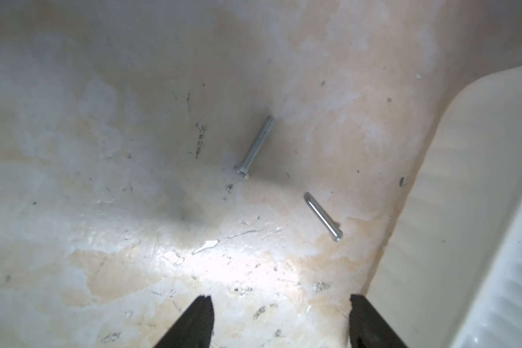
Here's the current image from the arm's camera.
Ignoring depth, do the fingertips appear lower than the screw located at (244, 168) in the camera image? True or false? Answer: True.
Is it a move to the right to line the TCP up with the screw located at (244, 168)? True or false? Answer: False.
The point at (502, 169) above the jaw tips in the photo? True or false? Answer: True.
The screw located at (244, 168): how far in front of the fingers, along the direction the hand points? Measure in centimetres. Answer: 5.0 centimetres.
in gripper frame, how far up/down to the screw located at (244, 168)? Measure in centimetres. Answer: Up by 3.5 centimetres.
